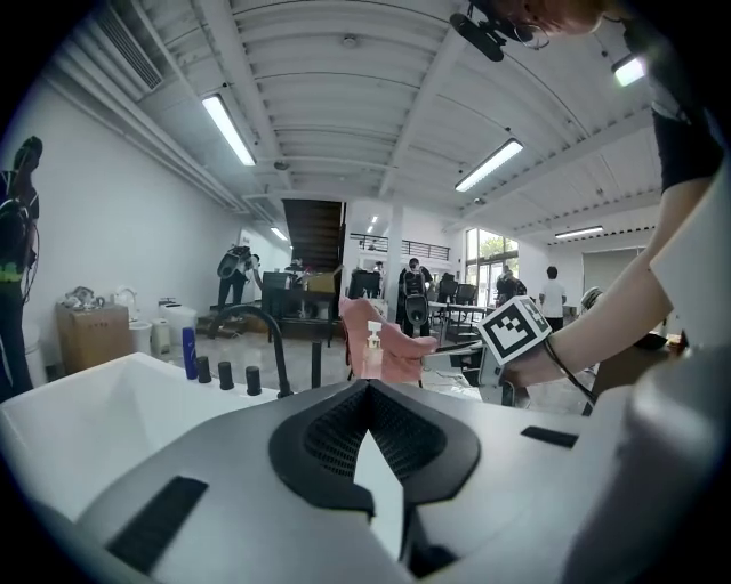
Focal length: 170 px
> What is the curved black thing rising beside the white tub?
It is a faucet.
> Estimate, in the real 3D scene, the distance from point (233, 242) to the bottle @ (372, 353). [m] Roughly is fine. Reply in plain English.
About 4.6 metres, straight-line.
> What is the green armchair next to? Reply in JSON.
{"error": "wrong colour", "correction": "The armchair is pink, not green."}
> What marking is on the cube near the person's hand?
A black and white square marker pattern
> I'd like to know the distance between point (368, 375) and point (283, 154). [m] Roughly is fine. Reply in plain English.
About 3.2 metres.
